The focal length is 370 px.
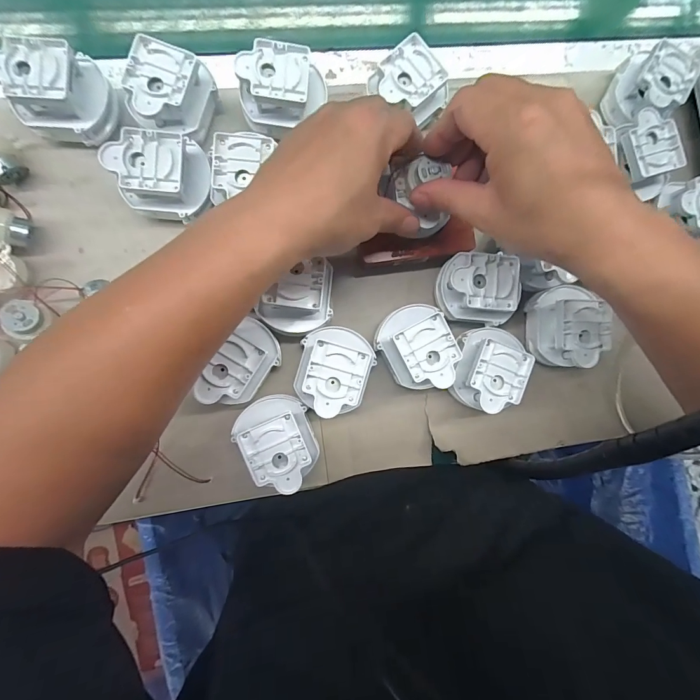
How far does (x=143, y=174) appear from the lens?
271 millimetres

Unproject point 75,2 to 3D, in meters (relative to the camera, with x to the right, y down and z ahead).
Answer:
(-0.230, -0.290, 0.310)

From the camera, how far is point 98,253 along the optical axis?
311 mm

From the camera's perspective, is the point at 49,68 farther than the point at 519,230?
Yes

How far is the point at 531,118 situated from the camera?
185 mm

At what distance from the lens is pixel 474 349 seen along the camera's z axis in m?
0.314

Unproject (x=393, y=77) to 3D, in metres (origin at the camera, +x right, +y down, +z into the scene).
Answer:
(0.034, -0.213, 0.290)

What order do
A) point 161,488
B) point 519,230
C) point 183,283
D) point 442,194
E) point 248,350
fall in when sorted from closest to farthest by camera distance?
point 183,283 → point 519,230 → point 442,194 → point 248,350 → point 161,488

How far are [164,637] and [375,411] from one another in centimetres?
41.4

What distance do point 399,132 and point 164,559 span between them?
0.545 m

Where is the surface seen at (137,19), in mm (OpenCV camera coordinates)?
(-180, -281, 314)

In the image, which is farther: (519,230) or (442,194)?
(442,194)

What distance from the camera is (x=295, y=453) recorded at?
11.05 inches

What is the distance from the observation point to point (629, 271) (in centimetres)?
20.4

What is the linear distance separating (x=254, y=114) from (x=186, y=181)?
0.261 ft

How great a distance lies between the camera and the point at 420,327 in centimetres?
29.2

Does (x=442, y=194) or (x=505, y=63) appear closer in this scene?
(x=442, y=194)

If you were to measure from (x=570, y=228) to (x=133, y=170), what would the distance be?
0.293 meters

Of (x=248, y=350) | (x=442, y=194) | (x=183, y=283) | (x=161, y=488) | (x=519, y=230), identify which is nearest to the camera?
(x=183, y=283)

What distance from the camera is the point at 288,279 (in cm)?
28.0

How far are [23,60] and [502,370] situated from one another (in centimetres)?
41.9

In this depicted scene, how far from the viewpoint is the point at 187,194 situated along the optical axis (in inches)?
11.50

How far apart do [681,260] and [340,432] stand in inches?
10.30
